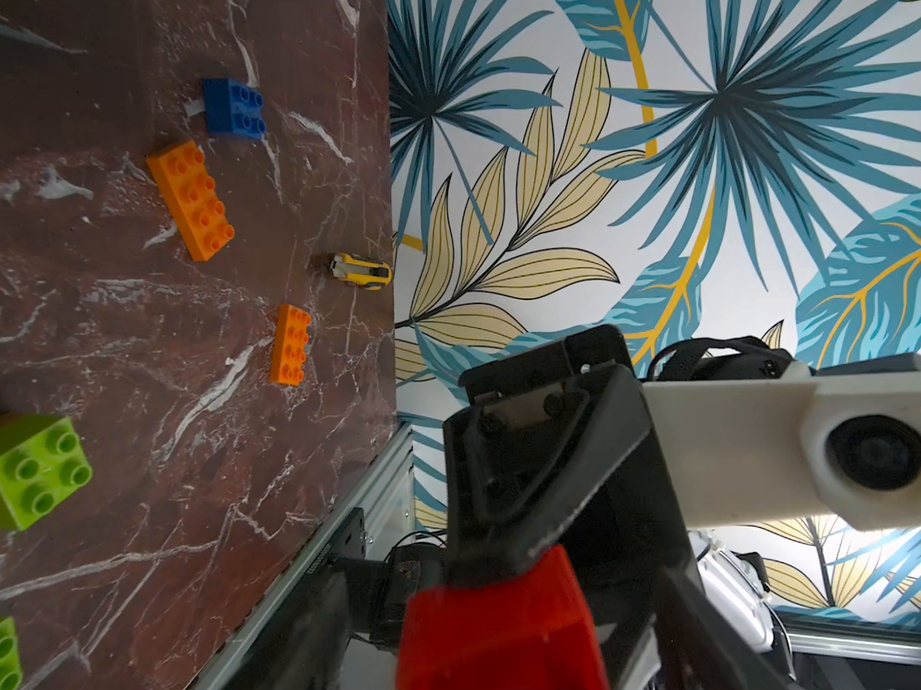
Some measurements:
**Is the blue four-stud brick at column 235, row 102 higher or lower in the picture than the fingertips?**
Higher

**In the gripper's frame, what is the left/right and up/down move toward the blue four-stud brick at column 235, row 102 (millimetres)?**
Left: 176mm / up: 75mm

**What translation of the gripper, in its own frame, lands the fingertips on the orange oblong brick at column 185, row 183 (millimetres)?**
Left: 192mm / up: 35mm / forward: 231mm

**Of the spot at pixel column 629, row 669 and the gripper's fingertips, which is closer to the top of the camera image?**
The gripper's fingertips

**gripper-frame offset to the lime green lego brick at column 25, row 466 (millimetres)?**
Left: 191mm / down: 43mm / forward: 81mm

